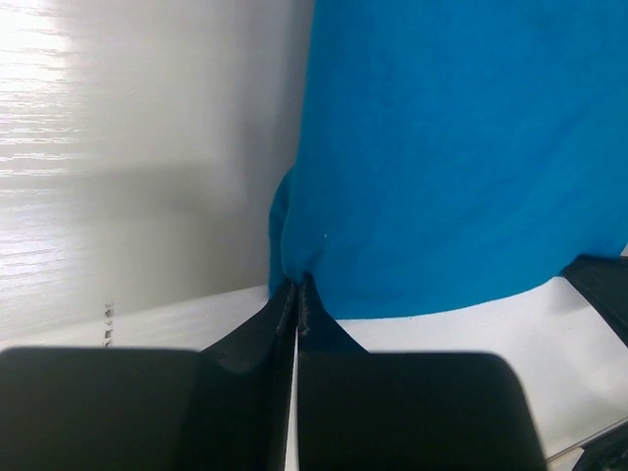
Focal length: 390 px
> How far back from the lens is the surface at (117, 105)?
10.5 centimeters
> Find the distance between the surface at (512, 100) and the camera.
14.8 centimeters
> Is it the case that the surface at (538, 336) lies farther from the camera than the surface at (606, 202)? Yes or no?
Yes
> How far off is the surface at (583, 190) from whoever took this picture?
19.4 centimeters
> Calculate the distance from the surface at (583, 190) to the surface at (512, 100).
8.1 centimeters
